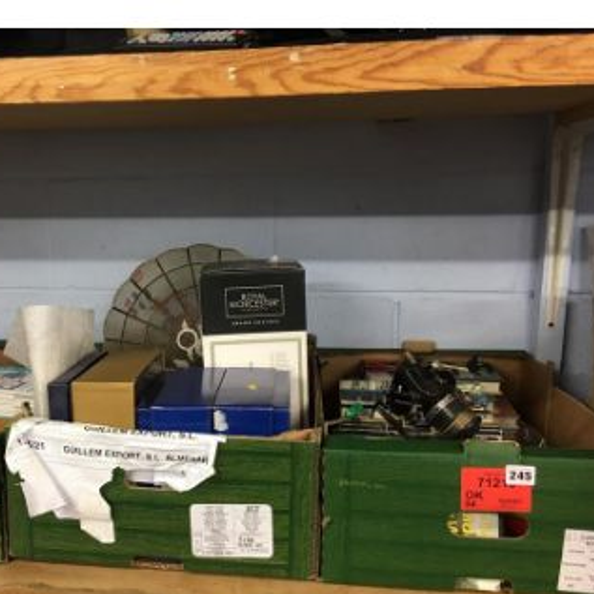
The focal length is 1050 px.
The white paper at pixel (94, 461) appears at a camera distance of 131 cm.
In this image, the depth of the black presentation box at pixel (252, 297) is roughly 146 cm.
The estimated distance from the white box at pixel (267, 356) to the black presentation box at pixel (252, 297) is 9 cm.
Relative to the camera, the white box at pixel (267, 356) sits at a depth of 147 cm.
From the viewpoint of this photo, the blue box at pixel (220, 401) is 132 cm away.
